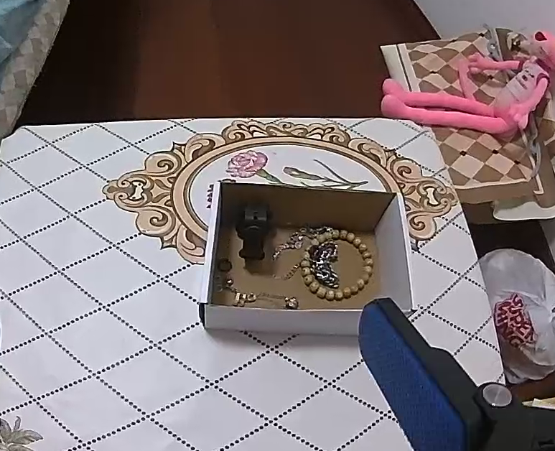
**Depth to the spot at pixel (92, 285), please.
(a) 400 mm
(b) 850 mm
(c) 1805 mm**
(a)

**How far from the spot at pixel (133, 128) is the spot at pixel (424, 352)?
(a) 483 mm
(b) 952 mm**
(a)

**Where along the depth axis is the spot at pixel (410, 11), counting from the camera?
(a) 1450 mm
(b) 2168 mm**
(a)

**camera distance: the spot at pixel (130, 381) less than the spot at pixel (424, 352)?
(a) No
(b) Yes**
(a)

